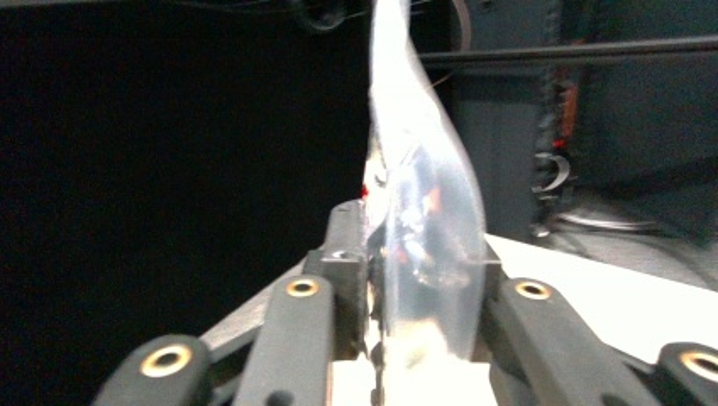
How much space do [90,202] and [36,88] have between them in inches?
8.25

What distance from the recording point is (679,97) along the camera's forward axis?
3.764ft

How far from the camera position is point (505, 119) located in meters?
1.144

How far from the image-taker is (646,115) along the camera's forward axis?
1.257 m

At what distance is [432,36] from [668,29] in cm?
74.9

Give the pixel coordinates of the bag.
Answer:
(422,212)

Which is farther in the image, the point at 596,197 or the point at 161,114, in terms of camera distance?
the point at 596,197

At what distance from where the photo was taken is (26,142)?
616mm

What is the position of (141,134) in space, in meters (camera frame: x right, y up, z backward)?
(-0.437, 0.137, -0.737)

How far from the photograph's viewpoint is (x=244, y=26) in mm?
847

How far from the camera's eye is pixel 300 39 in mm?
963

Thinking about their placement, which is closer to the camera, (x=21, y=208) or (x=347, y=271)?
(x=347, y=271)

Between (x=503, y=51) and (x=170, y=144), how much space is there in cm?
87.5

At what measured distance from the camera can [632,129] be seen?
1.314m

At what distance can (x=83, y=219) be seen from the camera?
2.273 ft

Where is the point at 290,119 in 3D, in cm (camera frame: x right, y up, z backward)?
(-18.2, 22.4, -98.6)

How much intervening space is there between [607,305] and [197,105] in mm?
811

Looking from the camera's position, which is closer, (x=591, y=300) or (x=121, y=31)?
(x=591, y=300)
